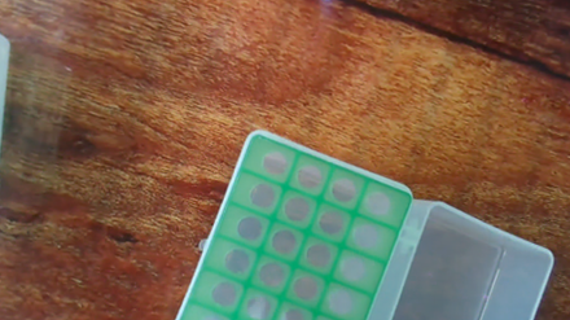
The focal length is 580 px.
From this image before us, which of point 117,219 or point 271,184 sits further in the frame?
point 117,219

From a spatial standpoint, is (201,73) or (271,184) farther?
(201,73)

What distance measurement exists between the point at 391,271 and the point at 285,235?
0.174 feet

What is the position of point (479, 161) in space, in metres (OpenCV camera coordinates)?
(0.139, 0.001, 0.416)

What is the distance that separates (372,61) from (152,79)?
15.6 centimetres

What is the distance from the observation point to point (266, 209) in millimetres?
277

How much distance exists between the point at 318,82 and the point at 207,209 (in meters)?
0.119

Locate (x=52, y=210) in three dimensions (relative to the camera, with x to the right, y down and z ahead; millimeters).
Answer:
(-162, 35, 410)

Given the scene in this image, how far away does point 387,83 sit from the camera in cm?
41.8

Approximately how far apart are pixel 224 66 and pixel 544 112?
0.230m

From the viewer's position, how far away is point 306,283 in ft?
0.896

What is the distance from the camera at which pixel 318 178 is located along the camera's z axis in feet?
0.908

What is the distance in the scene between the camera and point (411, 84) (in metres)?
0.418

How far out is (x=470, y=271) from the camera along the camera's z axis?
0.403m

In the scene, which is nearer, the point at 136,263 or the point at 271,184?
the point at 271,184

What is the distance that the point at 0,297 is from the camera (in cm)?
40.6

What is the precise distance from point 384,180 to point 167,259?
19.5 centimetres

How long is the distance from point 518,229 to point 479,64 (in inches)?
4.76

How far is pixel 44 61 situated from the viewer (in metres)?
0.416

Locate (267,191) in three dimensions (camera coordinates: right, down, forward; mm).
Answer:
(-8, 15, 277)

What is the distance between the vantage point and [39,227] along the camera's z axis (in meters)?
0.410
